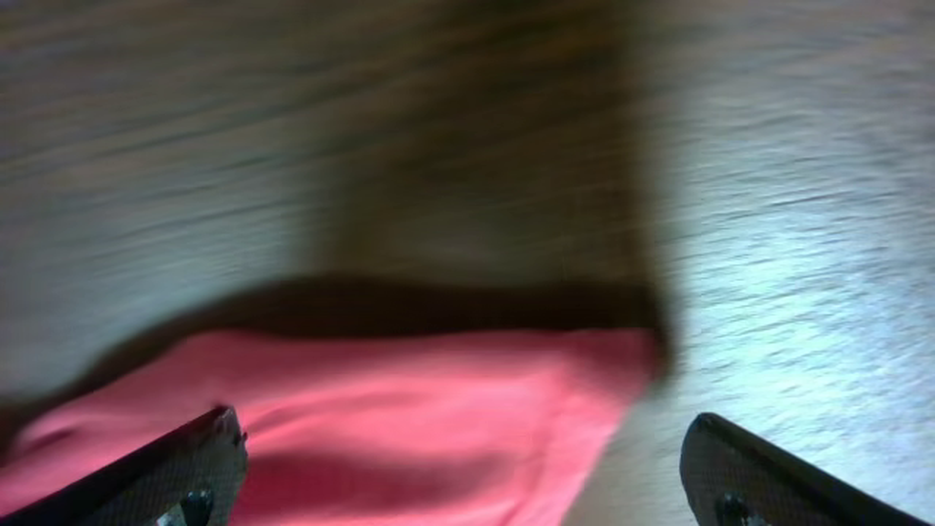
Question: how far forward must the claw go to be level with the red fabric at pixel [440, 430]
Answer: About 9 mm along the axis.

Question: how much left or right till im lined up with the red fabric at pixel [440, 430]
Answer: Estimate: 5 mm to the left.

